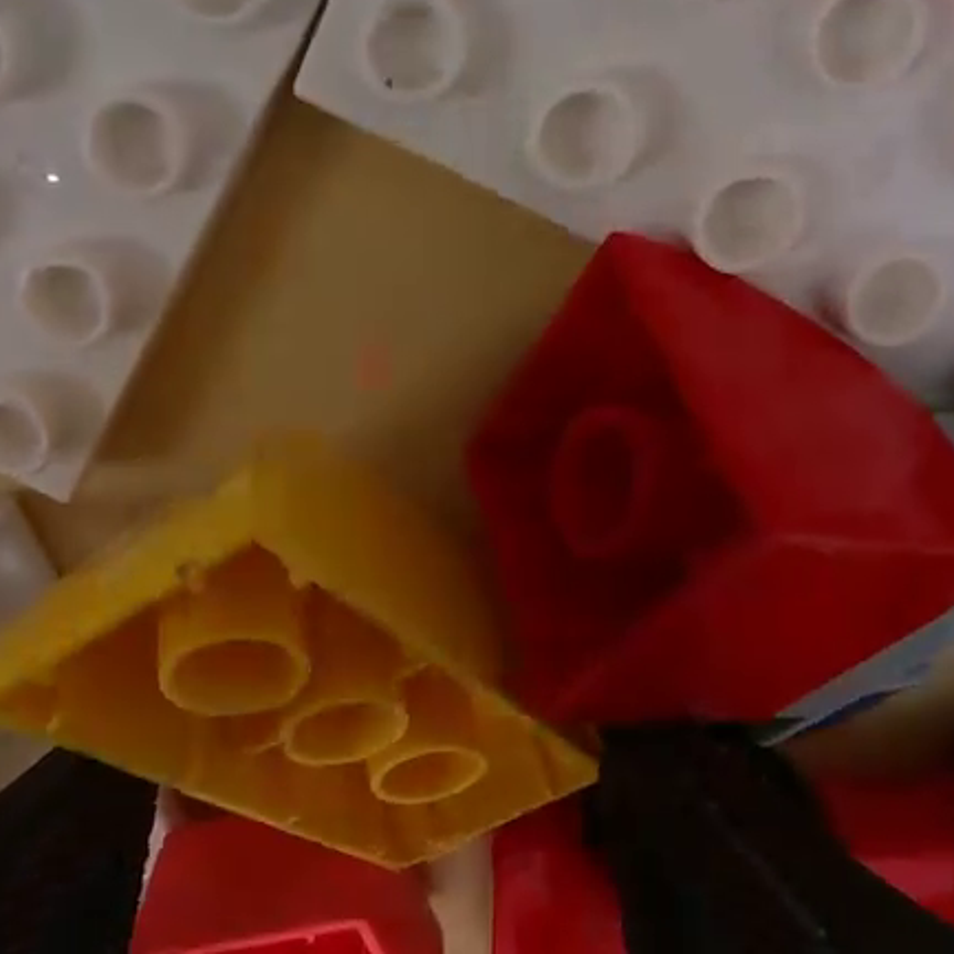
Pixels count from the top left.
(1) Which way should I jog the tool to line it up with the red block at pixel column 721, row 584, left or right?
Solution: From what I can see, right.
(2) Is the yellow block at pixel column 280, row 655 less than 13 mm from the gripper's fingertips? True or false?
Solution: false
